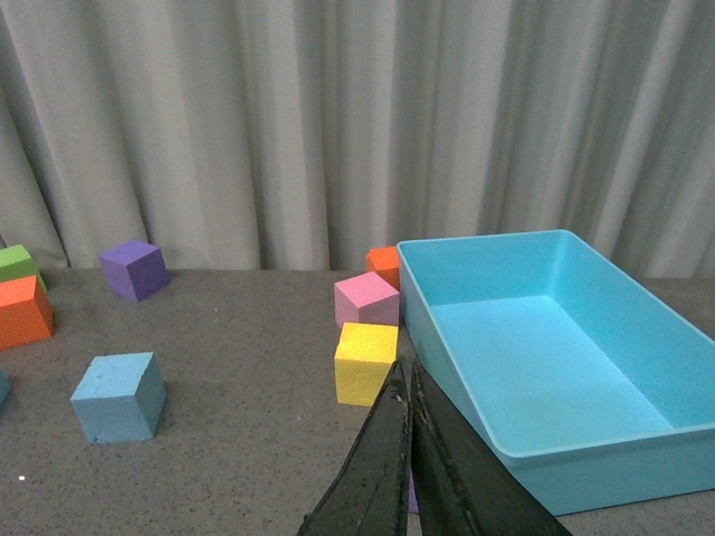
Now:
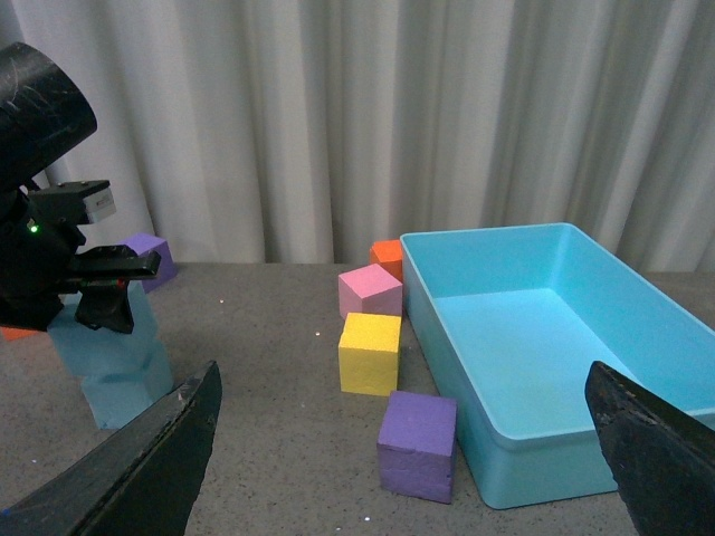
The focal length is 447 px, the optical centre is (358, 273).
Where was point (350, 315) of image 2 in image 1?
[346, 325]
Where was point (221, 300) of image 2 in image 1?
[216, 309]
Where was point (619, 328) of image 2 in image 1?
[618, 337]
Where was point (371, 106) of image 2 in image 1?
[367, 112]
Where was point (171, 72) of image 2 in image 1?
[164, 76]
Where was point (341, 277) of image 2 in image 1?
[337, 285]
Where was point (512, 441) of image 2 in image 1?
[513, 459]
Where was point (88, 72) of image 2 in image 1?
[79, 76]
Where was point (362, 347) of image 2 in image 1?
[359, 359]
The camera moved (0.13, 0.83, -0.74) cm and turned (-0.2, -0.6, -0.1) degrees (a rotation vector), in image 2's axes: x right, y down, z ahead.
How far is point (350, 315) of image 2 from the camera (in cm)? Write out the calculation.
Same point in image 1: (346, 325)
Lens distortion: small
Corrected for the turn = (346, 325) rotated by (0.2, 0.6, 0.1) degrees = (351, 323)
Disparity in y = 323 - 315 = 8 px, too small to triangulate
Estimated depth ≈ 47.4 cm
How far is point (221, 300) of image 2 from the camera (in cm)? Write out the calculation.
Same point in image 1: (216, 309)
Lens distortion: small
Corrected for the turn = (216, 309) rotated by (0.2, 0.6, 0.1) degrees = (221, 307)
Disparity in y = 307 - 300 = 7 px, too small to triangulate
Estimated depth ≈ 62.0 cm
